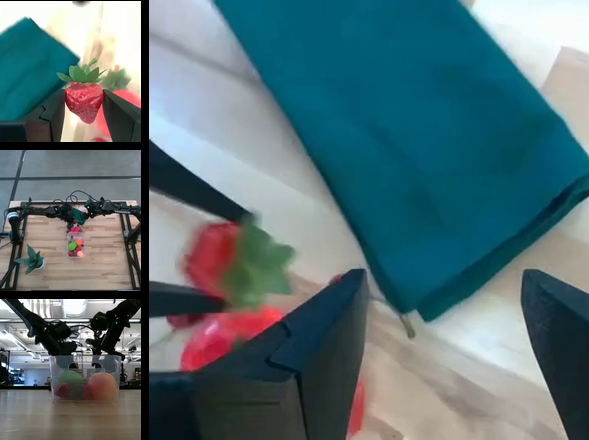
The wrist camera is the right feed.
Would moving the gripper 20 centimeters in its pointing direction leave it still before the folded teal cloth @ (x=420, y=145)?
No.

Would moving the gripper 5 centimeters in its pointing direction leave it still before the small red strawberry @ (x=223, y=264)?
No.

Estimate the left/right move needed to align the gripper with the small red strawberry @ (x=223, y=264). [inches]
3.3 to the left

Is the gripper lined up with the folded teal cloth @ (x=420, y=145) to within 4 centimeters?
Yes.

